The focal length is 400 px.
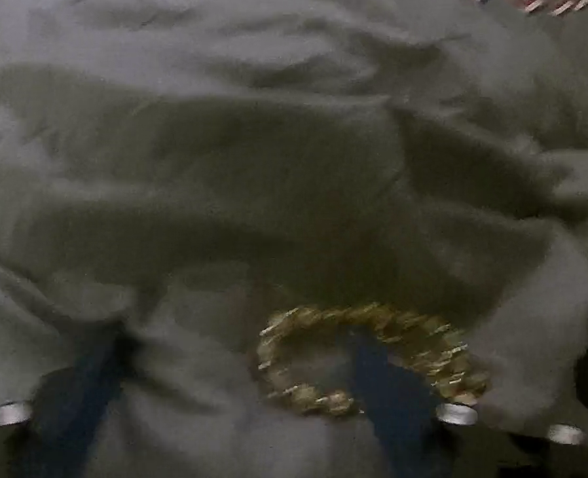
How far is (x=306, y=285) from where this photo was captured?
0.131 meters

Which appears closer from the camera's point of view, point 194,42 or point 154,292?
point 154,292

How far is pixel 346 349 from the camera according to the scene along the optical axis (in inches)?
4.92

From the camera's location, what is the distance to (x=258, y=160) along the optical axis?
5.01 inches

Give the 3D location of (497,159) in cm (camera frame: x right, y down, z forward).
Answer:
(9.0, -3.4, 16.0)

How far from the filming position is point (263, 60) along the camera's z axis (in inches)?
6.41

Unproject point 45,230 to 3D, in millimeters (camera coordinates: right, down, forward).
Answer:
(-73, -3, 104)

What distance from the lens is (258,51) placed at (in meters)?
0.168

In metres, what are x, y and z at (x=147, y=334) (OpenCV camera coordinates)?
(-0.040, 0.027, 0.104)

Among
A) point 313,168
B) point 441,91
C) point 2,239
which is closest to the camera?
point 2,239

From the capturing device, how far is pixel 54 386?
7.8cm

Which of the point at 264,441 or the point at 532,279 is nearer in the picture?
the point at 264,441

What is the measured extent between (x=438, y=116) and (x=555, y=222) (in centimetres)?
8.1

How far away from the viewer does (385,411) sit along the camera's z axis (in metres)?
0.089

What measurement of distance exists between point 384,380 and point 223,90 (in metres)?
0.105

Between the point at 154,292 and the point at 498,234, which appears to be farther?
the point at 498,234

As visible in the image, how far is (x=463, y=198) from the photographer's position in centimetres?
15.7

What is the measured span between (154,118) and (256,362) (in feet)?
0.268

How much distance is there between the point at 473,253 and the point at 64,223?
15.0cm

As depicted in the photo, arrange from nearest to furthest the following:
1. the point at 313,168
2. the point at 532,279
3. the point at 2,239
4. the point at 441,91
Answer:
the point at 2,239 → the point at 313,168 → the point at 532,279 → the point at 441,91

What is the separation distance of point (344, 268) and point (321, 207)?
0.072ft

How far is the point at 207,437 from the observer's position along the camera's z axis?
96 mm

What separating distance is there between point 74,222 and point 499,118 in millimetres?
216
